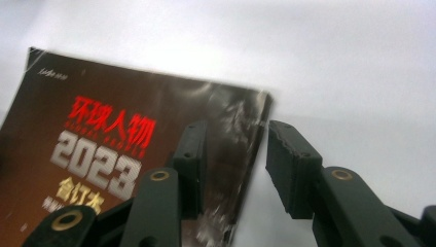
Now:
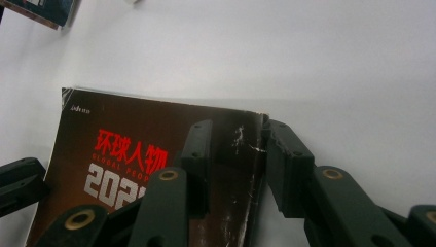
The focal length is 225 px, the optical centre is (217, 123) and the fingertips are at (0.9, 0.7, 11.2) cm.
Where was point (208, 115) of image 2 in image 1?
[202, 92]
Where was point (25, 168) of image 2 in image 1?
out of view
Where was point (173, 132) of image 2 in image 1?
[163, 105]
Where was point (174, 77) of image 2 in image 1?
[168, 52]
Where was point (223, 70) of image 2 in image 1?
[220, 52]
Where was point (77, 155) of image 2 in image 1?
[45, 123]
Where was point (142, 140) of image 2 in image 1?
[126, 109]
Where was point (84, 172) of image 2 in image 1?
[53, 141]
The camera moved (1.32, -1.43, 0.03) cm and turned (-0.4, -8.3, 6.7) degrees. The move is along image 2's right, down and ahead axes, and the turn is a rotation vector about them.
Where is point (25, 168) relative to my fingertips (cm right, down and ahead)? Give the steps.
Same point in image 1: out of view, so can't triangulate
Estimated depth: about 20.3 cm
Right of the camera: about -17.6 cm
Down from the camera: about 4.1 cm
From the fingertips = (right, down, depth) - fingertips = (-17.6, 4.1, 20.3) - (0.9, 0.7, 11.2) = (-18.5, 3.4, 9.1) cm
If I closed now, would that point be between the fingertips? no
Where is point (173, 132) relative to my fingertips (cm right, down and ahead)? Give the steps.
Same point in image 1: (163, 105)
Lens distortion: small
With the camera's turn undone = (163, 105) rotated by (0.4, 8.3, -6.7) degrees = (195, 108)
Parallax in y = 108 - 132 = -24 px
Pixels from centre = 108 - 123 = -15 px
Depth = (focal length * move down - pixels from centre * move ahead) / parallax = (225 * (-1.43) - (-15) * 0.03) / (-24) = (-321.75 - (-0.45)) / (-24) = -321.3 / (-24) = 13.4 cm
Right of the camera = (x - centre x) * depth / focal length = (173 - 217) * 13.4 / 225 = -2.6 cm
Down from the camera = (y - centre y) * depth / focal length = (132 - 123) * 13.4 / 225 = 0.5 cm
From the fingertips = (right, down, depth) - fingertips = (-2.6, 0.5, 13.4) - (0.9, 0.7, 11.2) = (-3.5, -0.2, 2.2) cm
If I closed now, would that point be between the fingertips? no
